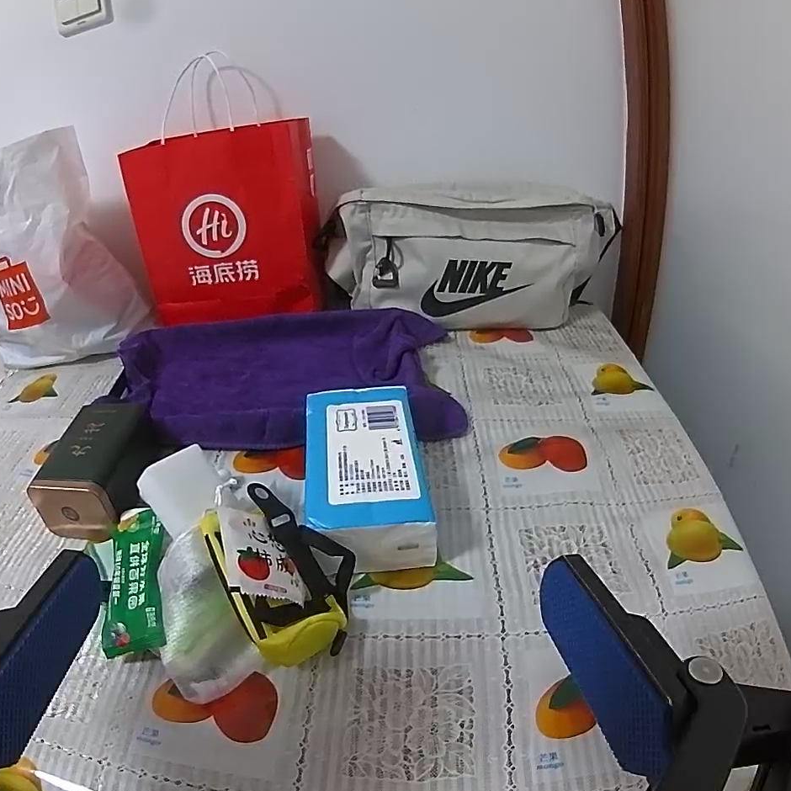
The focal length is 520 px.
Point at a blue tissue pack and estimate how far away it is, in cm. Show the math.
Position in the image: (368, 501)
Edge pixels: (305, 484), (425, 475)
Size in the image = √((425 - 305)² + (484 - 475)²) = 120 px
Physical size ≈ 8.7 cm
Depth = focal length · physical size / size in the image = 520 · 8.7 / 120 = 37.7 cm
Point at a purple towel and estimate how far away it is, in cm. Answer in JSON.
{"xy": [228, 383], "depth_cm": 59.3}
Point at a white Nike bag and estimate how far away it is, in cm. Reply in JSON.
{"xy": [458, 253], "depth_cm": 59.5}
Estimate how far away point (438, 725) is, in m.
0.26
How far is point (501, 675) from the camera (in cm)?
28.4
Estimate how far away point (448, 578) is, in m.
0.35
